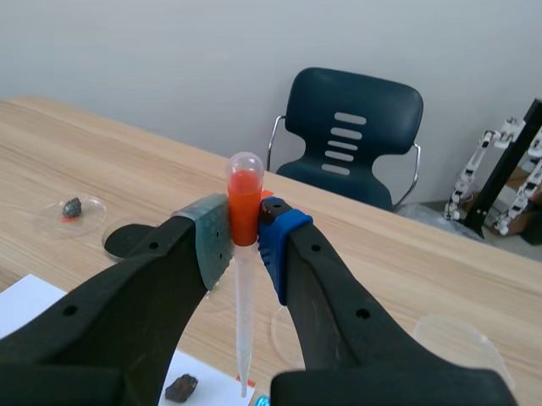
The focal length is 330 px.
Give me the depth of pixel (399, 134). (in cm) Leave out the unit.

111.4

What's the camera's distance to the dropper at (244, 199) in cm? Leave out the unit.

9.6

Pixel (273, 207) is how far from the camera in cm? Leave out the unit.

10.1

How much larger is the depth of pixel (499, 231) than that of pixel (371, 79) in cm? Leave out the unit.

76.4

